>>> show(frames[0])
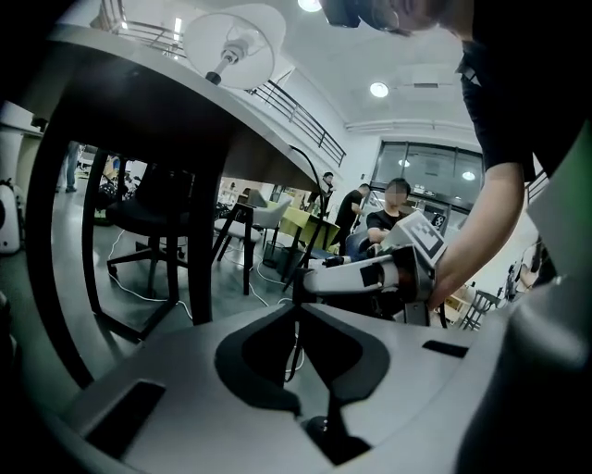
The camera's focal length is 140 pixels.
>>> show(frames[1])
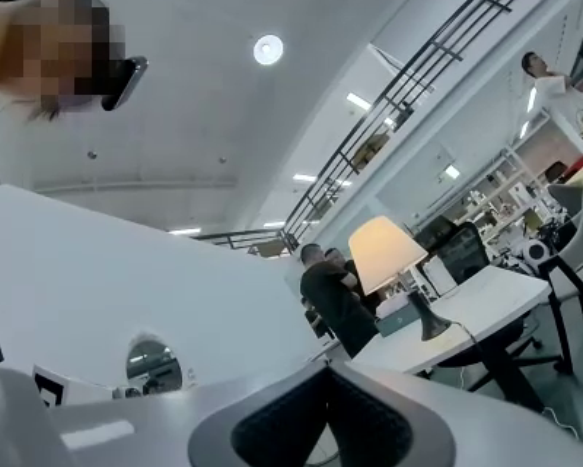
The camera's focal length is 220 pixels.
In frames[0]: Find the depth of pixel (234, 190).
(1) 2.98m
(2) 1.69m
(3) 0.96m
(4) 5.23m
1

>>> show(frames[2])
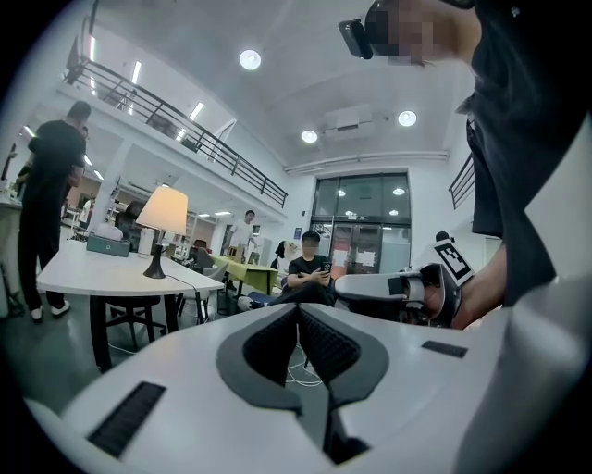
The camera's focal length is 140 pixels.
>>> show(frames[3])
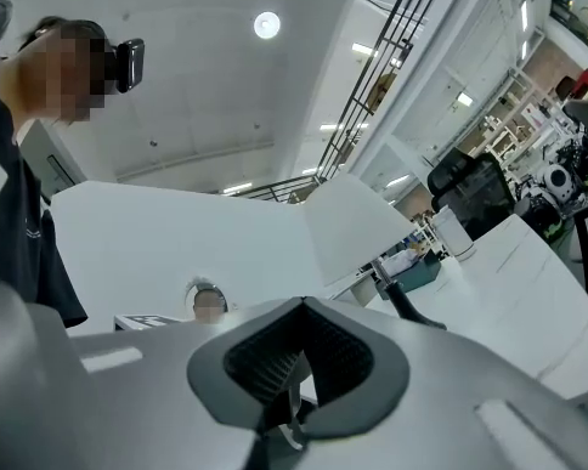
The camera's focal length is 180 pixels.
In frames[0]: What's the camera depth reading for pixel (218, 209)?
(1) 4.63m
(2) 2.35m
2

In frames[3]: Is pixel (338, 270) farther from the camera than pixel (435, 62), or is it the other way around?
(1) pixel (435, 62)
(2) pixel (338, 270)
1

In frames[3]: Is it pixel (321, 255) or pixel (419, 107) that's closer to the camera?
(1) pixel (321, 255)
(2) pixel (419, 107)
1

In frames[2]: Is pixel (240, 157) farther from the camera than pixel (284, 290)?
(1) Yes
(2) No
1

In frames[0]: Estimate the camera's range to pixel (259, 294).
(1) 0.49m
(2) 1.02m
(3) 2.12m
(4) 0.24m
2

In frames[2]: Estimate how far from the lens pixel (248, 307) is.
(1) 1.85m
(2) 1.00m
2

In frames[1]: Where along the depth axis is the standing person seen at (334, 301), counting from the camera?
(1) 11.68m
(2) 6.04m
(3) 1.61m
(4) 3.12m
3

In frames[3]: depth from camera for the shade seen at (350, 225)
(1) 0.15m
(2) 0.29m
2

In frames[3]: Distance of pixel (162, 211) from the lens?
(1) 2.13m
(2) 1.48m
1

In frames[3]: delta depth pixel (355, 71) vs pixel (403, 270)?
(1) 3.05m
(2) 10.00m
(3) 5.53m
1

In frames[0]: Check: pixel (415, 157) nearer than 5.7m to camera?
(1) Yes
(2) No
1

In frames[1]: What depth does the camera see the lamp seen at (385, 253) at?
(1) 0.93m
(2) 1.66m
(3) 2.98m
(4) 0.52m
4

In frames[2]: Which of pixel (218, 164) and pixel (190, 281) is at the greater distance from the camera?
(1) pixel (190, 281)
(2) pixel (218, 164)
2

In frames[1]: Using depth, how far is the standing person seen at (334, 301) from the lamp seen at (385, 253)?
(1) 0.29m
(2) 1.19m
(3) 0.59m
2

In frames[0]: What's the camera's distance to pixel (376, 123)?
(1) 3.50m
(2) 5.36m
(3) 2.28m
1

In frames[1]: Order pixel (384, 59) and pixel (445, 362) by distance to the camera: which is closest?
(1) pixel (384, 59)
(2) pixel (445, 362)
2

